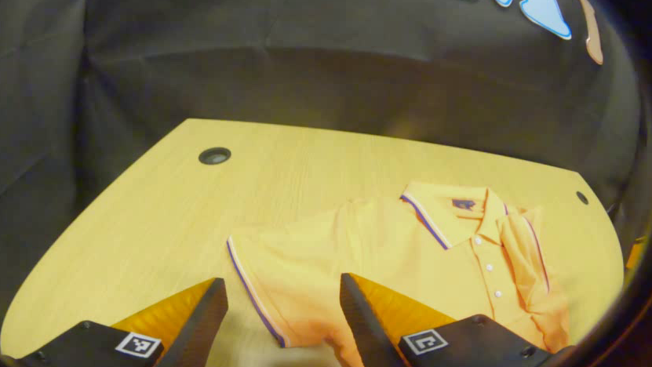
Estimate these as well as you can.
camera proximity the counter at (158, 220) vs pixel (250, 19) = the counter at (158, 220)
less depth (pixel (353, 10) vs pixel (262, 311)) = pixel (262, 311)
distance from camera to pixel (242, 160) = 40.0 cm
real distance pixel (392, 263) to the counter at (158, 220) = 29.2 cm
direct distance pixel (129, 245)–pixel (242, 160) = 23.9 cm
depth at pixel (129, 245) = 22.8 cm
